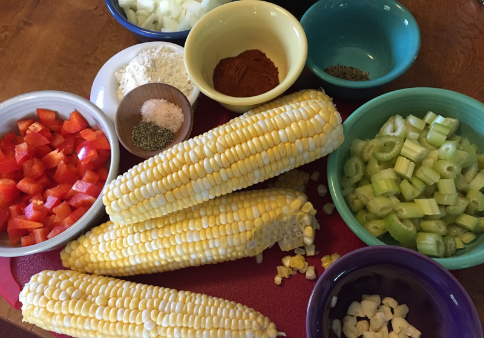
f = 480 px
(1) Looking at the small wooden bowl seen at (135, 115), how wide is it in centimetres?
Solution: 6.2 cm
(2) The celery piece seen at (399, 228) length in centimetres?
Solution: 2.4 cm
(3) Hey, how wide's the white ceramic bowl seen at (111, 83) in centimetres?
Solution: 9.0 cm
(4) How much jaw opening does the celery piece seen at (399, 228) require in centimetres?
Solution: 1.5 cm
